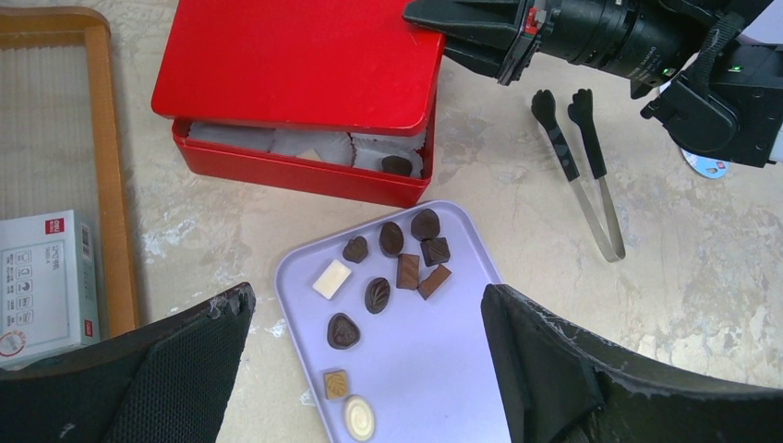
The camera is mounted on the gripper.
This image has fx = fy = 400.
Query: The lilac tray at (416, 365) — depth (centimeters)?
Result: 38.5
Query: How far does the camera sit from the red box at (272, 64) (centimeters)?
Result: 29.6
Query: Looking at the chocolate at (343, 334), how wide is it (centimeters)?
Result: 3.1
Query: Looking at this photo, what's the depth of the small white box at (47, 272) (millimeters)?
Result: 301
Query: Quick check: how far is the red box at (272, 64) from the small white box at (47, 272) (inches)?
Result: 9.3
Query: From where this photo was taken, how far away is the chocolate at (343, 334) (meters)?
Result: 0.366
